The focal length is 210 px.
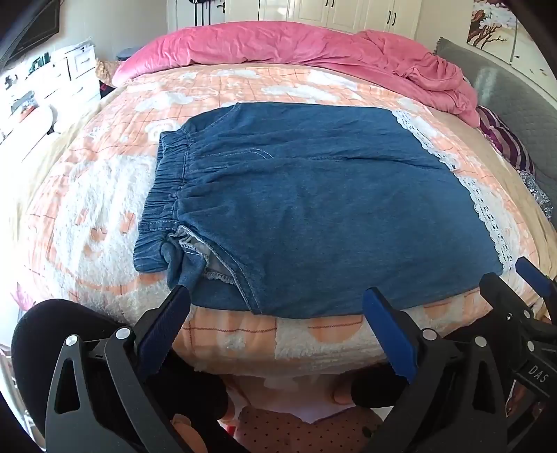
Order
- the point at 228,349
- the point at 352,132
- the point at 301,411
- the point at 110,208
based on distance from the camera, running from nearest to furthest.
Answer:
the point at 228,349 < the point at 110,208 < the point at 352,132 < the point at 301,411

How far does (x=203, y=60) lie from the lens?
588 millimetres

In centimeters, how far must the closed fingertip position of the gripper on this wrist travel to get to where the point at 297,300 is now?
3.3

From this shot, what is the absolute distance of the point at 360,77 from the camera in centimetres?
63.5

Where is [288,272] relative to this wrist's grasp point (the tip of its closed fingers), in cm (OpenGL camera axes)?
(0.9, 0.2, -3.1)

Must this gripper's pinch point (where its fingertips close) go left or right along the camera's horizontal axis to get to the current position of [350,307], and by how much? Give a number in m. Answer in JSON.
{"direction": "right", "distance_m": 0.060}

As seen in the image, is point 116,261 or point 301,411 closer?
point 116,261

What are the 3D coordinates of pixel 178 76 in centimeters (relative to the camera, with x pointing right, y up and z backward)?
(-30.7, 47.6, -48.9)

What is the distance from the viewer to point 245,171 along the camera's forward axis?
0.213 meters

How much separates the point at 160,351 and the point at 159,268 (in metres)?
0.095

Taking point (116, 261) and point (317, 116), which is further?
point (317, 116)

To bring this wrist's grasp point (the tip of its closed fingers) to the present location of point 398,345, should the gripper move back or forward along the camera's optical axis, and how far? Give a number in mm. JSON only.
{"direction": "back", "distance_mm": 64}

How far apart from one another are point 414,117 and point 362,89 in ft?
0.565

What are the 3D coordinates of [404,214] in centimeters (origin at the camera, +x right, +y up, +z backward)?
(14.5, 1.7, -21.0)

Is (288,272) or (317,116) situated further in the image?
(317,116)

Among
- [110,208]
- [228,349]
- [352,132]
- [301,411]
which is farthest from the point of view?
[301,411]

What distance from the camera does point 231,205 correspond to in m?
0.182

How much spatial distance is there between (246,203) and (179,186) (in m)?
0.070

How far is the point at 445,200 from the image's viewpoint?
0.772 feet

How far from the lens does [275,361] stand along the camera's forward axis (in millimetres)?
160

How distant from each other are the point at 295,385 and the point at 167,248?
53.8 cm

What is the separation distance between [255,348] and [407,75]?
3.348ft

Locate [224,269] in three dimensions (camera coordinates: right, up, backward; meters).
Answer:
(-0.038, -0.029, -0.151)

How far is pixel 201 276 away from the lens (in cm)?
14.7

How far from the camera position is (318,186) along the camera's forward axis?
8.57 inches

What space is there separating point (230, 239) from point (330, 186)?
125mm

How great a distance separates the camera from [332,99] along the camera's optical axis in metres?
0.410
